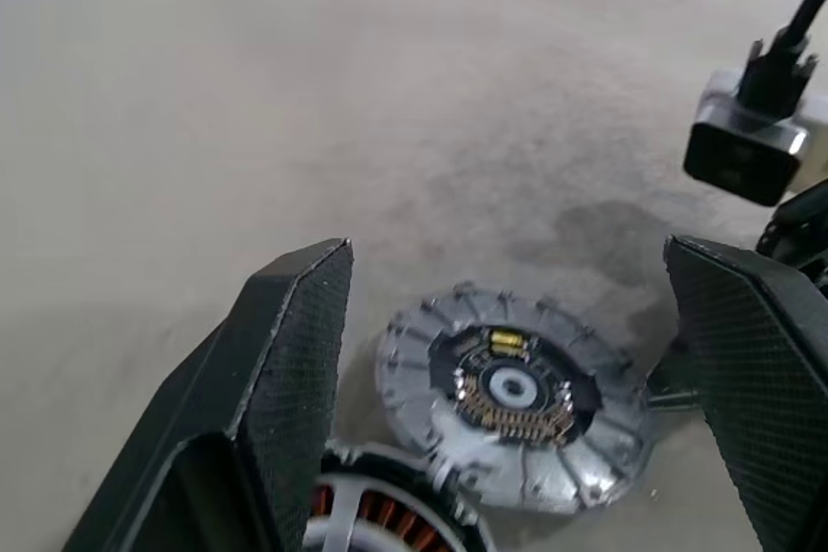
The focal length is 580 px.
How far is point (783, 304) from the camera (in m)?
0.071
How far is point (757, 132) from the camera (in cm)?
20.3
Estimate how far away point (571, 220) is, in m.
0.258
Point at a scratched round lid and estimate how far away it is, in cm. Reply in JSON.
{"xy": [523, 407], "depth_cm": 17.0}
